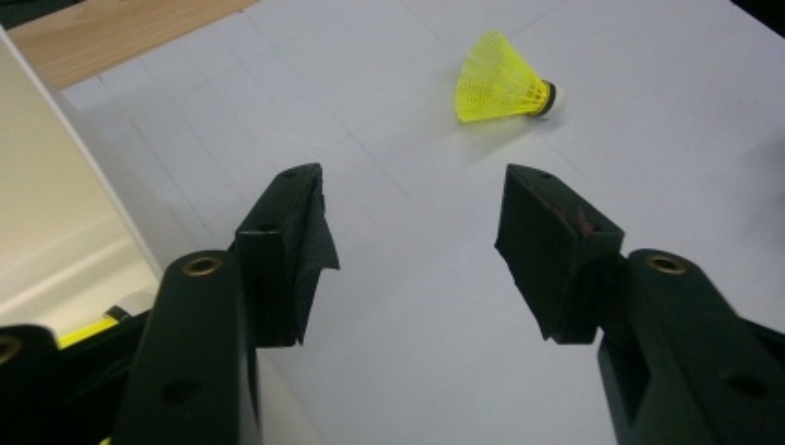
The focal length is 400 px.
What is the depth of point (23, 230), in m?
0.23
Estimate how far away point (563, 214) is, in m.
0.08
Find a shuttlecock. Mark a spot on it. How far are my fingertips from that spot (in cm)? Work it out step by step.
Where the fingertips would meet: pixel (410, 205), depth ≈ 10.8 cm
Shuttlecock: pixel (502, 89), depth ≈ 29.1 cm
Ahead = object depth − fingertip depth = 29.1 − 10.8 = 18.3 cm
Right of the fingertips ≈ 7.5 cm
Down from the fingertips ≈ -9.2 cm
Total distance = √(ahead² + right² + down²) = √(18.3² + 7.5² + (-9.2)²) = 21.8 cm
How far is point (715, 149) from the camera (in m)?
0.33
